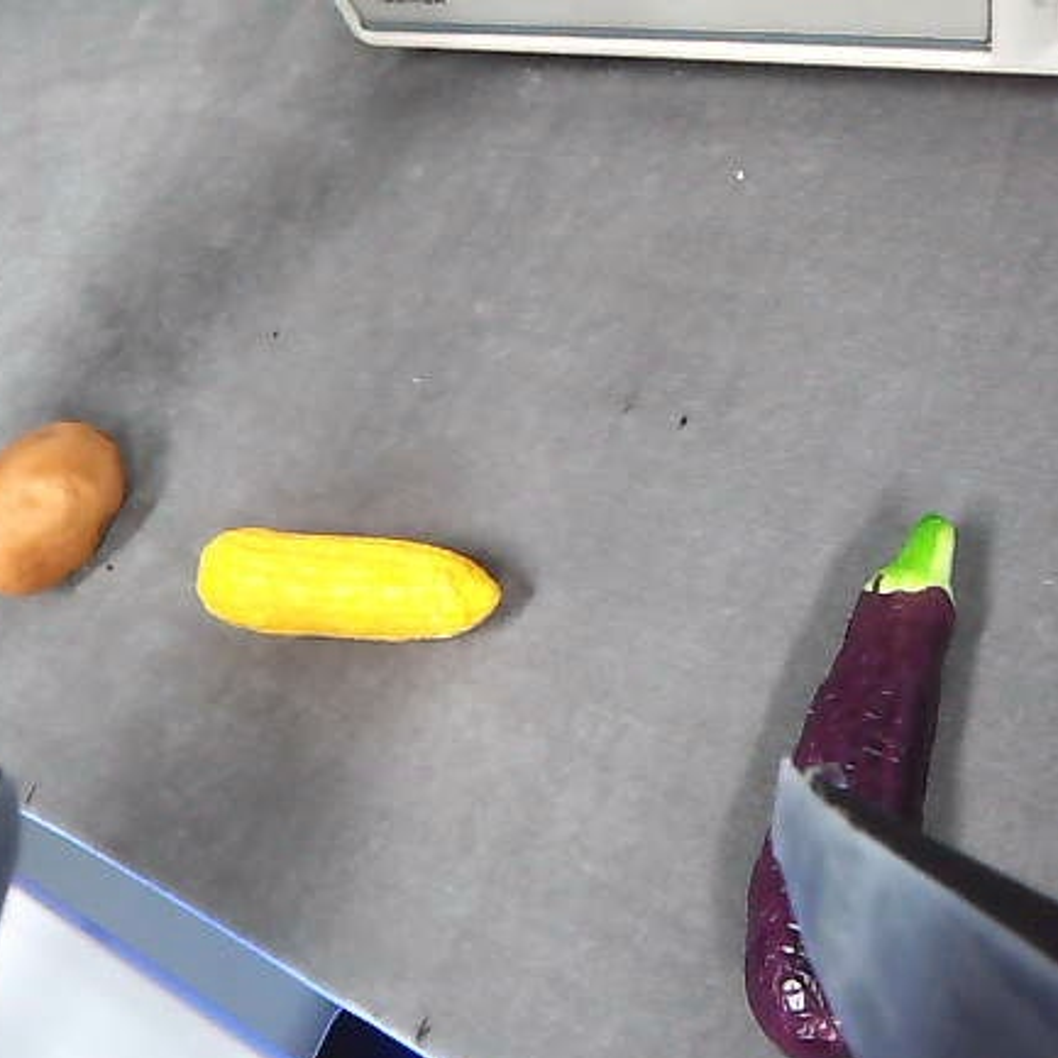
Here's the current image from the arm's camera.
1. how wide the yellow corn cob is? (Unit: cm) Answer in JSON.
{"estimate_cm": 4.0}
2. what depth is the yellow corn cob at
(Unit: cm) Answer in JSON.
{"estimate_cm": 44.1}
3. wondering how long the yellow corn cob is
(Unit: cm) Answer in JSON.
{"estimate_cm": 12.7}
